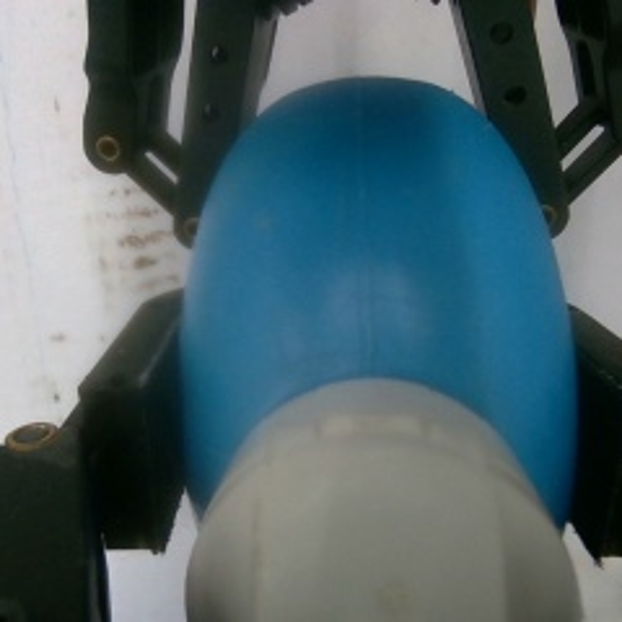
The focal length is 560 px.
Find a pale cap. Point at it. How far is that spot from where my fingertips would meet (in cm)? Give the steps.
Where the fingertips would meet: at (346, 348), depth ≈ 11.4 cm
Pale cap: at (384, 517), depth ≈ 5.5 cm
Ahead = object depth − fingertip depth = 5.5 − 11.4 = -5.9 cm
Right of the fingertips ≈ -0.1 cm
Down from the fingertips ≈ 1.3 cm
Straight-line distance = √(ahead² + right² + down²) = √((-5.9)² + (-0.1)² + 1.3²) = 6.0 cm
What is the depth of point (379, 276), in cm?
7.2
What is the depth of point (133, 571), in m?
0.304
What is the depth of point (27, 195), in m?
0.272
